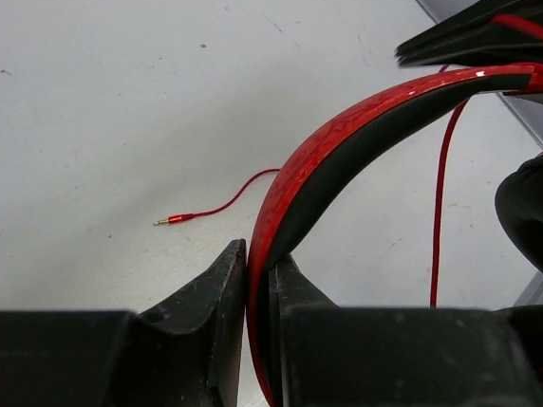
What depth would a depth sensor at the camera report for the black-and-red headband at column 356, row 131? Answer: 0.108 meters
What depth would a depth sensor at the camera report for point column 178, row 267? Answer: 0.349 meters
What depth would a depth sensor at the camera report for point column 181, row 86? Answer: 0.418 meters
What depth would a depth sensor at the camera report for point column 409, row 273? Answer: 0.427 meters
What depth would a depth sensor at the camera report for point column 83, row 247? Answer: 0.329 meters
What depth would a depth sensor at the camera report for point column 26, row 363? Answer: 0.035 meters
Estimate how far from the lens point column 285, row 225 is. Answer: 0.110 meters
